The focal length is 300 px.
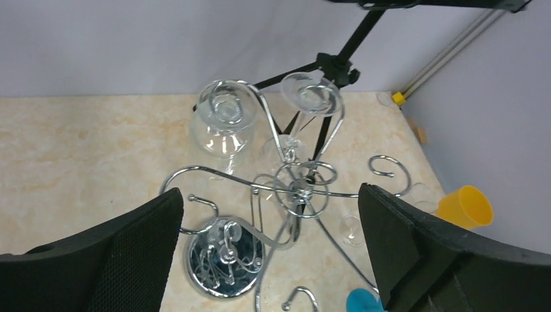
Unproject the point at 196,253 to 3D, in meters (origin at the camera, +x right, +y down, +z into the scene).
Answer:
(-0.134, 0.165, 0.513)

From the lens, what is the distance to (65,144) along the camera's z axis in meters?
0.54

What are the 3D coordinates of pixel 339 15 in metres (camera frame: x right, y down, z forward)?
(0.132, -0.291, 0.620)

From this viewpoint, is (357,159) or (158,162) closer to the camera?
(158,162)

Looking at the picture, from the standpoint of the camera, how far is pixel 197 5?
1.642 feet

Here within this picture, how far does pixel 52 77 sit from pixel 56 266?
0.61 meters

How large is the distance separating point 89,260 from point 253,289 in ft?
1.66

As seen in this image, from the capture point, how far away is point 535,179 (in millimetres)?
702

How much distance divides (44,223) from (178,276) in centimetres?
22.6

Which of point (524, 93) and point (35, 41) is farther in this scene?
point (524, 93)

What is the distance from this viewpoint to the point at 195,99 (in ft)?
2.24

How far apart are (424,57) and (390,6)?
2.219 feet

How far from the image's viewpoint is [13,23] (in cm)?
43.2

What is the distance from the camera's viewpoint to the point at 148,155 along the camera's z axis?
58.2 centimetres

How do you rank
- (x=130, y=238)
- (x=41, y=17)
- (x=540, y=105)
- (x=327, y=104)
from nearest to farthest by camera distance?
(x=130, y=238) → (x=327, y=104) → (x=41, y=17) → (x=540, y=105)

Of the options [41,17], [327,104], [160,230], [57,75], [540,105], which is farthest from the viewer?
[540,105]

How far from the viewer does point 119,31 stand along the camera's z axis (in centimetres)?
49.7

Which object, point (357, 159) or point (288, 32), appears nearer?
point (288, 32)

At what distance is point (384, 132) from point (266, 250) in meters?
0.50

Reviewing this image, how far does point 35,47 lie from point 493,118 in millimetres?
990

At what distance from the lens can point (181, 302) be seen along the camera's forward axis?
1.595 ft

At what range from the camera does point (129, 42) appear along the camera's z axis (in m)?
0.52

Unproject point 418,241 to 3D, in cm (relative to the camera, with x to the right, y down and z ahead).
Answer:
(4.3, 2.6, 9.1)
